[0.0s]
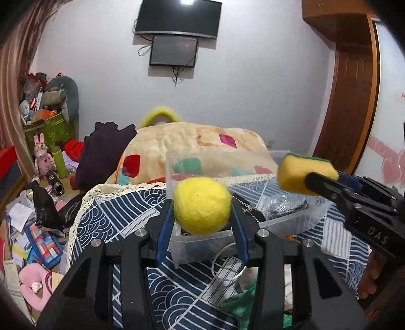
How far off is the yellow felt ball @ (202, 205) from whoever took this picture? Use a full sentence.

From the lens, the yellow felt ball @ (202, 205) is about 103mm away.

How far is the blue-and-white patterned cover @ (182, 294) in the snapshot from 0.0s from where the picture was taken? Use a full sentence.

The range from the camera to the blue-and-white patterned cover @ (182, 294) in the snapshot from 0.0s is 133mm.

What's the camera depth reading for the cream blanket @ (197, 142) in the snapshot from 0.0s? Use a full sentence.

From the look of it, the cream blanket @ (197, 142) in the snapshot from 0.0s is 673mm from the camera.

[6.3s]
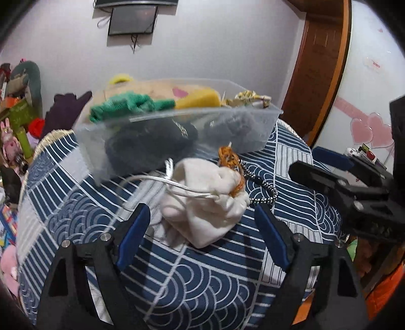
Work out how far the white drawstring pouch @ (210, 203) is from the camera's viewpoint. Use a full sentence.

Relative to the camera, the white drawstring pouch @ (210, 203) sits at a depth of 101mm.

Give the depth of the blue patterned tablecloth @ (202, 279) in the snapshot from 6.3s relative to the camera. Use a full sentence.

The blue patterned tablecloth @ (202, 279) in the snapshot from 6.3s appears at a camera distance of 101mm.

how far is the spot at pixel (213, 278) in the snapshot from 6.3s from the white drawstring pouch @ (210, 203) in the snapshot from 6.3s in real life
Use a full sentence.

Taking depth into account, the white drawstring pouch @ (210, 203) in the snapshot from 6.3s and the spot at pixel (213, 278) in the snapshot from 6.3s are 67mm apart.

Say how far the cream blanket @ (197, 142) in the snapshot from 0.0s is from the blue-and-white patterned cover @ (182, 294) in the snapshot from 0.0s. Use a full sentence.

The vector from the cream blanket @ (197, 142) in the snapshot from 0.0s to the blue-and-white patterned cover @ (182, 294) in the snapshot from 0.0s has a length of 594mm.

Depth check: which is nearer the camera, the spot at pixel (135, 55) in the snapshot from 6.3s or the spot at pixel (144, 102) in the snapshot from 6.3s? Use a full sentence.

Of the two, the spot at pixel (135, 55) in the snapshot from 6.3s and the spot at pixel (144, 102) in the snapshot from 6.3s, the one nearest the camera is the spot at pixel (144, 102) in the snapshot from 6.3s.

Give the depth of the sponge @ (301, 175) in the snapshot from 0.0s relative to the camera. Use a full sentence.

The distance between the lens and the sponge @ (301, 175) in the snapshot from 0.0s is 128mm.

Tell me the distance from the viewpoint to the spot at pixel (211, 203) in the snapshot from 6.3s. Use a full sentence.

Looking through the camera, the spot at pixel (211, 203) in the snapshot from 6.3s is about 101mm away.

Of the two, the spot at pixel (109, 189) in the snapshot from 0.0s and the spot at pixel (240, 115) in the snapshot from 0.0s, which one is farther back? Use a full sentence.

Comparing the spot at pixel (109, 189) in the snapshot from 0.0s with the spot at pixel (240, 115) in the snapshot from 0.0s, the object at greater depth is the spot at pixel (240, 115) in the snapshot from 0.0s.

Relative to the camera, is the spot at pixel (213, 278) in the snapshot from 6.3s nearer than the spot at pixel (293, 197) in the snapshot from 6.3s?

yes

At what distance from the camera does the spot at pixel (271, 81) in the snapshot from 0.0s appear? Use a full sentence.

The z-distance from the camera to the spot at pixel (271, 81) in the snapshot from 0.0s is 1390mm.

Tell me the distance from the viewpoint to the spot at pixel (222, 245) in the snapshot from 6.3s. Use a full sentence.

The z-distance from the camera to the spot at pixel (222, 245) in the snapshot from 6.3s is 125mm.

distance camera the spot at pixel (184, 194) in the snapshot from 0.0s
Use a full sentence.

Measured from the camera, the spot at pixel (184, 194) in the snapshot from 0.0s is 111mm away.

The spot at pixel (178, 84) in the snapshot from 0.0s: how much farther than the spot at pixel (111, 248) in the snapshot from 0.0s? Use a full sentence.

With the spot at pixel (111, 248) in the snapshot from 0.0s set to zero depth, the spot at pixel (178, 84) in the snapshot from 0.0s sits at 1210mm.

